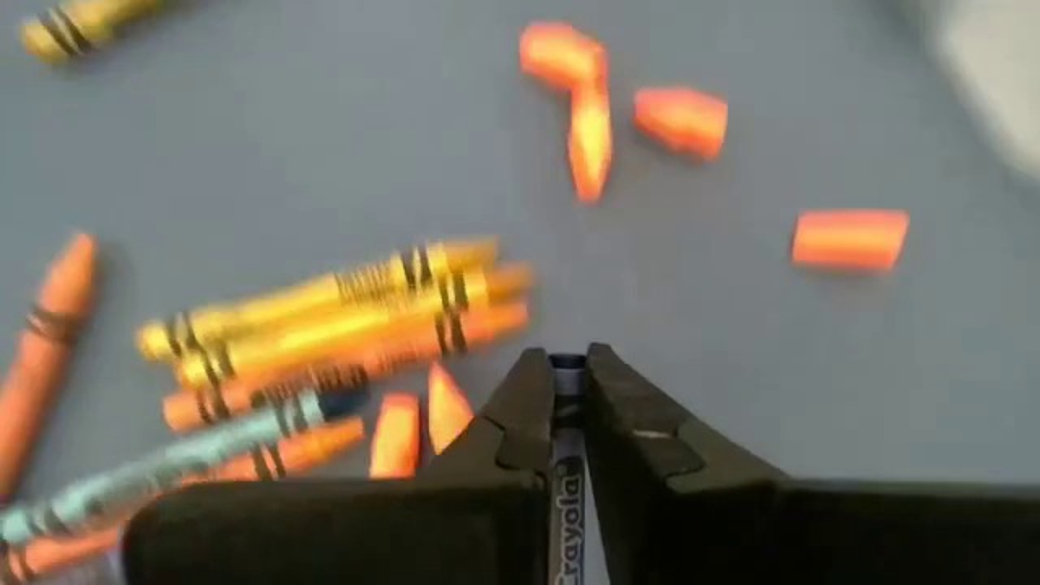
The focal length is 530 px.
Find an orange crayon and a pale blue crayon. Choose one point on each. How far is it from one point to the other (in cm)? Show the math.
Orange crayon: at (680, 114), depth: about 13.8 cm
Pale blue crayon: at (109, 494), depth: about 12.7 cm
Gap in the image plane: about 17.0 cm
Depth gap = 13.8 - 12.7 = 1.1 cm
Total distance = sqrt(gap in the image plane^2 + depth gap^2) = sqrt(17.0^2 + 1.1^2) = 17.0 cm
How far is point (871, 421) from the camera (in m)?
0.14
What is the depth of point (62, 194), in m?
0.14
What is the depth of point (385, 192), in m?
0.14
